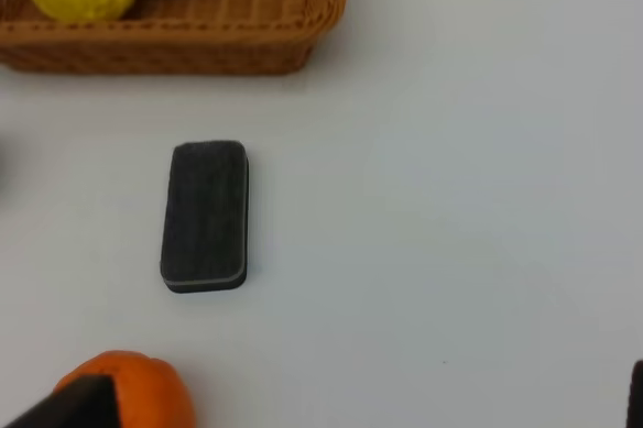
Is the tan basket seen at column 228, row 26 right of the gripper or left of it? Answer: left
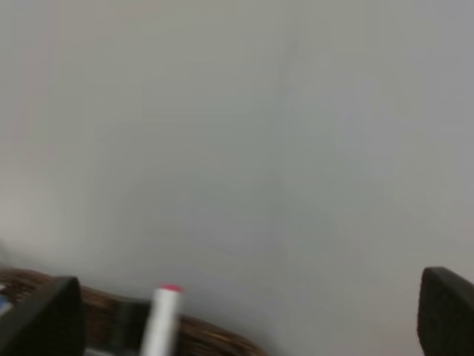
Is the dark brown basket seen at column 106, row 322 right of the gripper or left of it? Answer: left
